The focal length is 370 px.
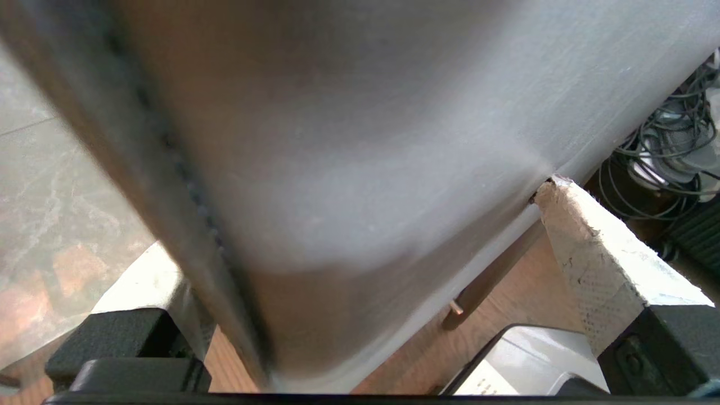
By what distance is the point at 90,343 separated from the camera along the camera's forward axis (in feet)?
0.222

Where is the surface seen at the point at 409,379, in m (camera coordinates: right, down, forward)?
(0.092, 0.329, 0.687)

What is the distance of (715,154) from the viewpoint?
2.177ft

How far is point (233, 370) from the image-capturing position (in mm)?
656

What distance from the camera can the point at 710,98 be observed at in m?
0.663

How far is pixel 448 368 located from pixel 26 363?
75.3 cm

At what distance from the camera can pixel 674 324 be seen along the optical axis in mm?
69

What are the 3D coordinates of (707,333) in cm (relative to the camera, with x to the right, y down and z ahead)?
(6.5, 2.4, 6.7)

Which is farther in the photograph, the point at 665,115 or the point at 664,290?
the point at 665,115

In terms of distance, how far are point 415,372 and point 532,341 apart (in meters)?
0.250

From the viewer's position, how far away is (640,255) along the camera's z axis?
0.085 m

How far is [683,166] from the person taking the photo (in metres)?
0.671

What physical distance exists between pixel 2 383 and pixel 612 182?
1.158 metres

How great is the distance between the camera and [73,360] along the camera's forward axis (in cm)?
6.5

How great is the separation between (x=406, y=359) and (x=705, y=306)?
0.692 metres

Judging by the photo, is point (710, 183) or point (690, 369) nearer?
point (690, 369)

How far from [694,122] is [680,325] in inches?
32.95

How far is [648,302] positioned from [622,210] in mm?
829

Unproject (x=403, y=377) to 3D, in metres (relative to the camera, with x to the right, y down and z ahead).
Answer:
(0.080, 0.325, 0.686)

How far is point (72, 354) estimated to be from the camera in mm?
66
